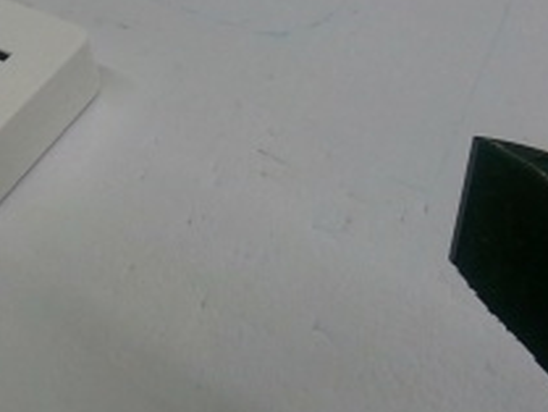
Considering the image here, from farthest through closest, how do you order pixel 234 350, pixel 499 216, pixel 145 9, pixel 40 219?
1. pixel 145 9
2. pixel 40 219
3. pixel 234 350
4. pixel 499 216

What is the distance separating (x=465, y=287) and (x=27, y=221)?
157 mm

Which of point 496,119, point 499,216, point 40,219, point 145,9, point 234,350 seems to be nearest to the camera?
point 499,216

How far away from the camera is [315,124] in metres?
0.242

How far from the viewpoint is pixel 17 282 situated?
0.625 ft

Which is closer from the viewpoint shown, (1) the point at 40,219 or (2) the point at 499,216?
(2) the point at 499,216

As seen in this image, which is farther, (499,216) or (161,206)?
(161,206)

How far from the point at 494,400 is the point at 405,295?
0.040m

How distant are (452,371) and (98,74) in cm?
17.5

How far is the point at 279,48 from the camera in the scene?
0.266m

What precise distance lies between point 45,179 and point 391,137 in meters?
0.140

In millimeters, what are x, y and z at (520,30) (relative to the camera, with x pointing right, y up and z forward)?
(111, 81, 283)

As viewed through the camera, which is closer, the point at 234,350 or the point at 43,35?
the point at 234,350

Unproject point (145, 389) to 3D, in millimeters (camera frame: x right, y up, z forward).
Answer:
(-40, -58, 175)

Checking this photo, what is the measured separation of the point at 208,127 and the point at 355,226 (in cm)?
7.2

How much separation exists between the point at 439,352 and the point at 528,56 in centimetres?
15.1

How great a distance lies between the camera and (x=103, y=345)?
18.1cm

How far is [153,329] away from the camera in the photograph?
0.186 meters

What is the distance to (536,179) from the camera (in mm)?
92

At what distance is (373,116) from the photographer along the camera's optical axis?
0.809ft

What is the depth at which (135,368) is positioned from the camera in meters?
0.178

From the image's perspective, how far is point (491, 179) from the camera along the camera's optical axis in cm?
10.2

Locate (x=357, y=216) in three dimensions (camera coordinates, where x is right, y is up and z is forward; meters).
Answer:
(0.030, -0.004, 0.218)
